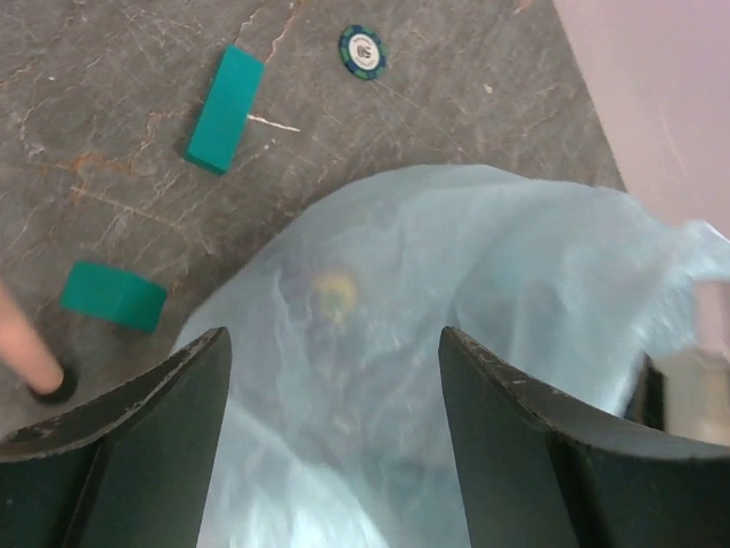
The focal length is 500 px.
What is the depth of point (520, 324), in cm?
21.5
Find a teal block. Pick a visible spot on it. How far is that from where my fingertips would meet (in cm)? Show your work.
Where the fingertips would meet: pixel (334, 337), depth: about 14.9 cm
Teal block: pixel (217, 136), depth: about 28.8 cm
Forward = object depth - fingertip depth = 28.8 - 14.9 = 13.9 cm
Right of the fingertips: about -7.0 cm
Down from the fingertips: about -10.0 cm
Distance = sqrt(forward^2 + right^2 + down^2) = sqrt(13.9^2 + (-7.0)^2 + (-10.0)^2) = 18.5 cm
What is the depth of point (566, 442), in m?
0.07
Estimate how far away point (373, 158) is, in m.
0.36
